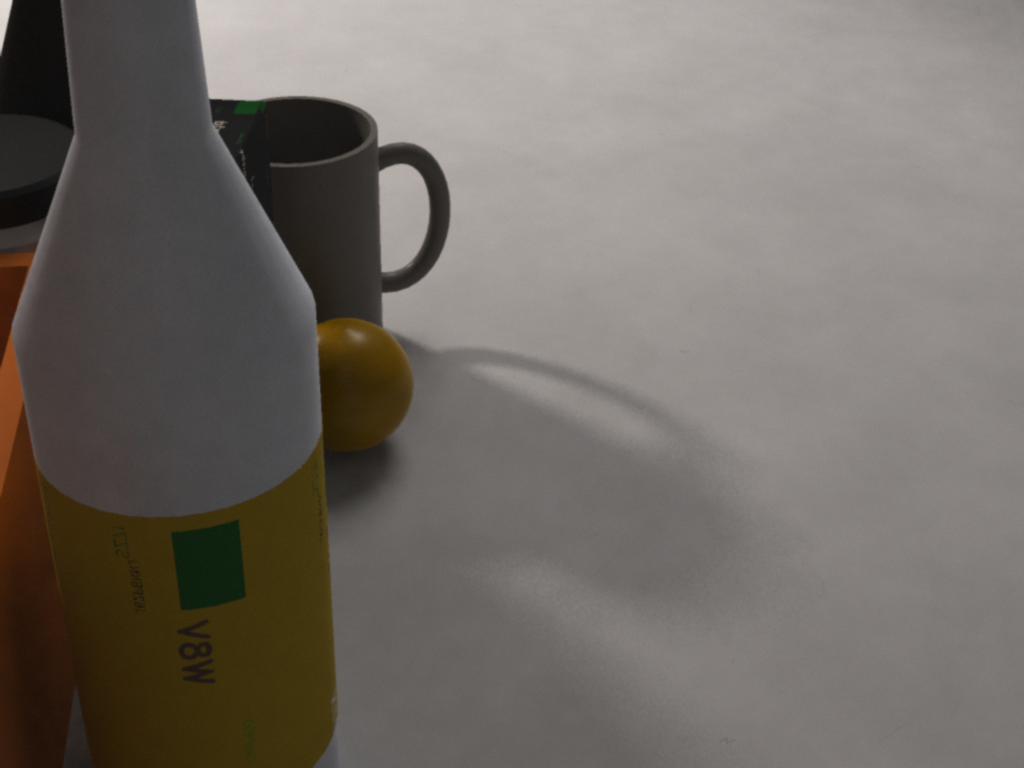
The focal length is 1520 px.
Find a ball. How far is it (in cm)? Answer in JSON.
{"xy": [361, 384], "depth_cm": 61.7}
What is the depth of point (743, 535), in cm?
61.2
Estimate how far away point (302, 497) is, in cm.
40.1
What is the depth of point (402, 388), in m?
0.63
